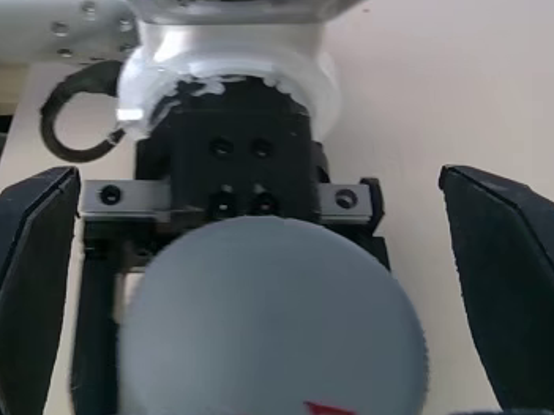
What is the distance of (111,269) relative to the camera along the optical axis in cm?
15.1

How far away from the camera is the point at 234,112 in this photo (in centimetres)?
15.4

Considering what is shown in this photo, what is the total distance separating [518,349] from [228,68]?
9.8 centimetres

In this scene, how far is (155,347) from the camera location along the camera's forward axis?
103 mm

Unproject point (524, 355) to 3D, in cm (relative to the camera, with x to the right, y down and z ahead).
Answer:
(3.6, 2.2, 9.7)

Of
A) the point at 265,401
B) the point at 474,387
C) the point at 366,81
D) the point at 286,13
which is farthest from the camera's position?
the point at 366,81

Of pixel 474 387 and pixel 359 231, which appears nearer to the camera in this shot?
pixel 359 231

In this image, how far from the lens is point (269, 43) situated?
0.530 ft

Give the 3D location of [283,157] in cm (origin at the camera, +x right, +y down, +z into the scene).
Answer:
(0.1, -1.2, 14.7)

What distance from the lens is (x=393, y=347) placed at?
0.105m

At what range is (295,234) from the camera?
0.384 feet

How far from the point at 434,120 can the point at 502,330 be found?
29.2cm

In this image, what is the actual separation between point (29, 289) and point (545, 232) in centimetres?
8.0

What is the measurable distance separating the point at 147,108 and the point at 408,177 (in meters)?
0.209

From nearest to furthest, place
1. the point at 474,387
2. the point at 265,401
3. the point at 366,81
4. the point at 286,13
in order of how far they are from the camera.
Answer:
the point at 265,401 < the point at 286,13 < the point at 474,387 < the point at 366,81

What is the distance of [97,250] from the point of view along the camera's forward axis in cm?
15.3

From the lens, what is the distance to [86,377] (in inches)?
5.28

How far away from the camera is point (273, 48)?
0.533 feet

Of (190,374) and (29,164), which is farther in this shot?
(29,164)

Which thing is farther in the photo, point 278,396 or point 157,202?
point 157,202

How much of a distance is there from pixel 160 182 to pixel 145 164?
0.043 feet

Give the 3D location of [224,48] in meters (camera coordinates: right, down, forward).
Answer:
(-0.014, -0.042, 0.162)

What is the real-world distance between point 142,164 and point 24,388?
0.287ft
